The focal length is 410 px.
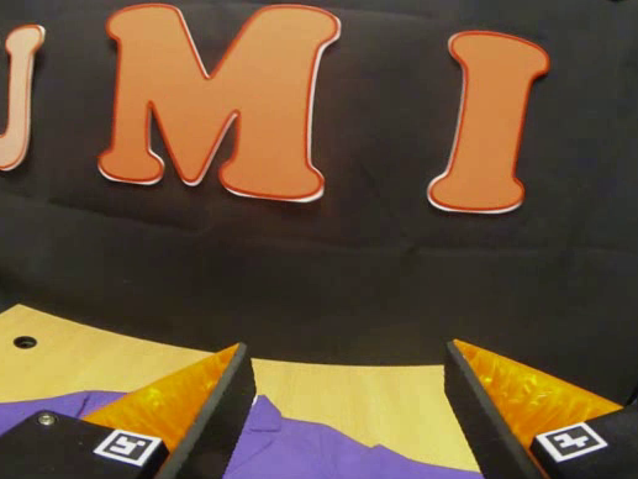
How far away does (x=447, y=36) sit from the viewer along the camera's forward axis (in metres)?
0.45

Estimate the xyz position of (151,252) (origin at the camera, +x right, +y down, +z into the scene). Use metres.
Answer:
(-0.278, 0.032, 0.621)

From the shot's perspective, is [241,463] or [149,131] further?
[149,131]

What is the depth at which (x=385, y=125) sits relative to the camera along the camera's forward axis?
512 millimetres

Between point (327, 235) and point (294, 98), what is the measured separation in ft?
0.76

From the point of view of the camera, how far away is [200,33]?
0.45m

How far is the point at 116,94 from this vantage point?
49.0 centimetres

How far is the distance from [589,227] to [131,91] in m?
0.79

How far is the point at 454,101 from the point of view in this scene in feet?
1.62

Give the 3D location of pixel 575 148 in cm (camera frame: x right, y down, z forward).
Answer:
(40.9, -14.9, 52.3)

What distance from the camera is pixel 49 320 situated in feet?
2.33

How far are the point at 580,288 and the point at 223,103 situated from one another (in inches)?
28.44

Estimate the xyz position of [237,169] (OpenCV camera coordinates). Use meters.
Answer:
(-0.114, -0.108, 0.539)

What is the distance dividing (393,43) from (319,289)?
1.442ft

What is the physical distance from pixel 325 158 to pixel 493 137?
9.70 inches

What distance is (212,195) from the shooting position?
564 mm

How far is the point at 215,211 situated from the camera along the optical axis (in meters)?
0.58

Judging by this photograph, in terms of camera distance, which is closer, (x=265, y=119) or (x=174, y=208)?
(x=265, y=119)

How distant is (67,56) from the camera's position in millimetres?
466

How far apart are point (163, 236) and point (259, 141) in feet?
0.79
